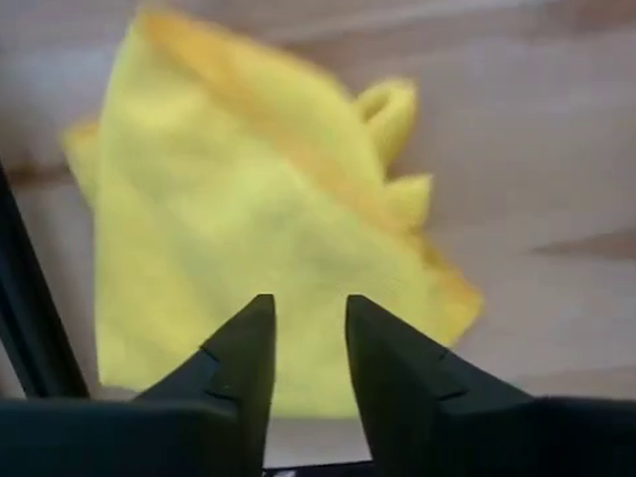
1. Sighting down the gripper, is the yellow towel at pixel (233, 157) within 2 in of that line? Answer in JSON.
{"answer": true}
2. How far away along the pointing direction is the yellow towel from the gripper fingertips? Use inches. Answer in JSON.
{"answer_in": 2.8}
